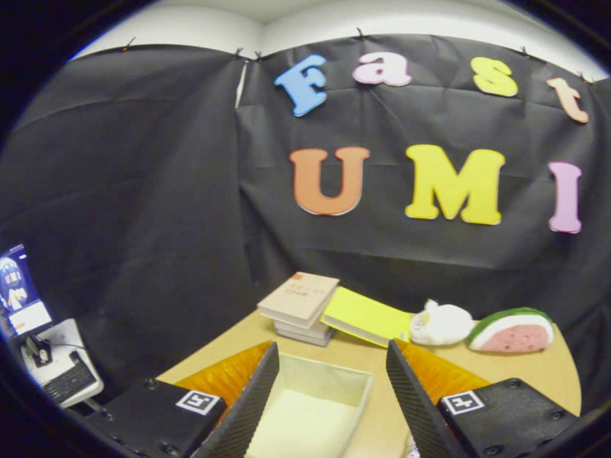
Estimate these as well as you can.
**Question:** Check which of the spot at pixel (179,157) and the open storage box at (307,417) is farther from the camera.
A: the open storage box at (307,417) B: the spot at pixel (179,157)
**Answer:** B

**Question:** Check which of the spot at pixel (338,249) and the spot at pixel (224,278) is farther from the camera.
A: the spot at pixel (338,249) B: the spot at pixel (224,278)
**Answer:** B

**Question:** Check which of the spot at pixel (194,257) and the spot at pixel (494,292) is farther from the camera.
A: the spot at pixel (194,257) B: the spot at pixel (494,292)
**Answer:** A

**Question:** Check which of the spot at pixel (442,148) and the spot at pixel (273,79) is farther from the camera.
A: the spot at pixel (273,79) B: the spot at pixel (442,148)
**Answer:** A

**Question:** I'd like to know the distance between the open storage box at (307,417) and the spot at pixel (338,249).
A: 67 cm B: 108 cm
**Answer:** A

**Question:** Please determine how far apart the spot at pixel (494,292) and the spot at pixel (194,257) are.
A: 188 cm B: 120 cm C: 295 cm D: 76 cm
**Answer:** B

